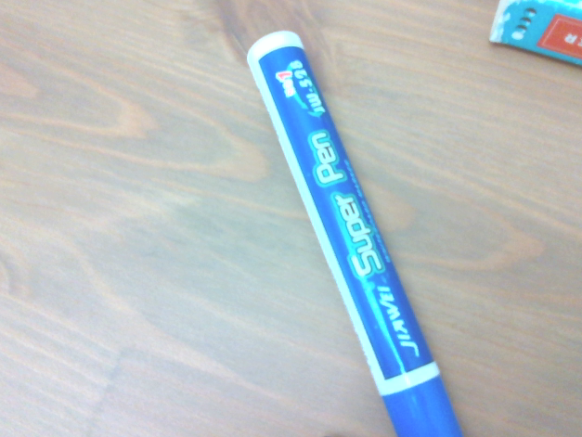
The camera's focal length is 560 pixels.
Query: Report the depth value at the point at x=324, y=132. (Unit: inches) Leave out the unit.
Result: 6.4
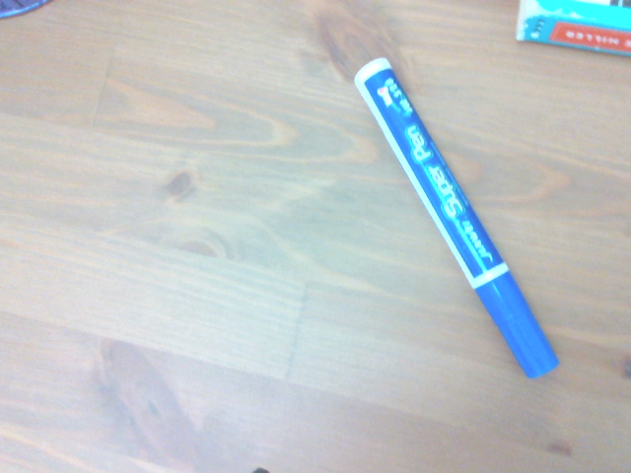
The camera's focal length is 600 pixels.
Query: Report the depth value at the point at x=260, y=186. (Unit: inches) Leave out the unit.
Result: 11.0
